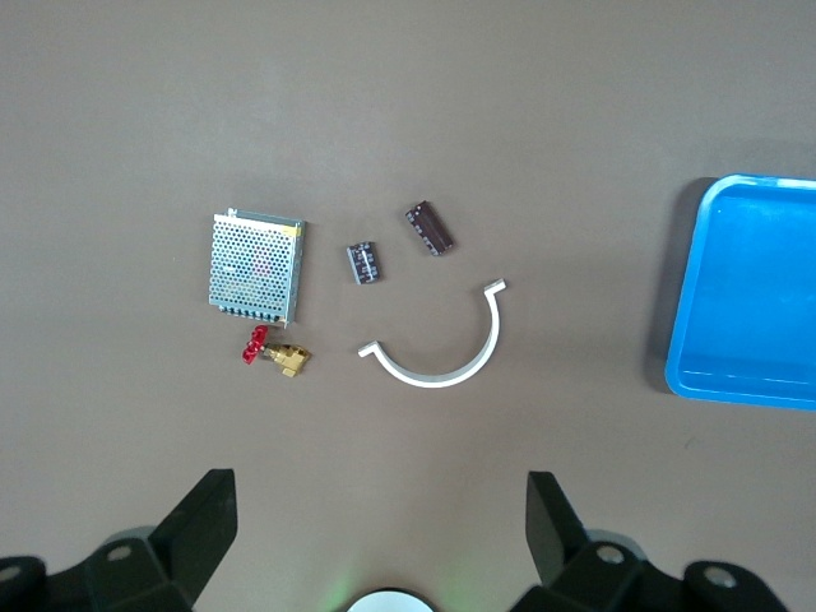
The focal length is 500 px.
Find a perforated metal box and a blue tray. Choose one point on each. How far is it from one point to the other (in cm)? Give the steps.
Perforated metal box: pixel (256, 247), depth ≈ 58.1 cm
Blue tray: pixel (743, 338), depth ≈ 60.3 cm
Gap in the image plane ≈ 60.1 cm
Depth gap = 60.3 - 58.1 = 2.2 cm
Straight-line distance = √(gap in the image plane² + depth gap²) = √(60.1² + 2.2²) = 60.1 cm
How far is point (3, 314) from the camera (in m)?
0.656
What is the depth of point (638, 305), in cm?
60.4
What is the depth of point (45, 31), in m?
0.576
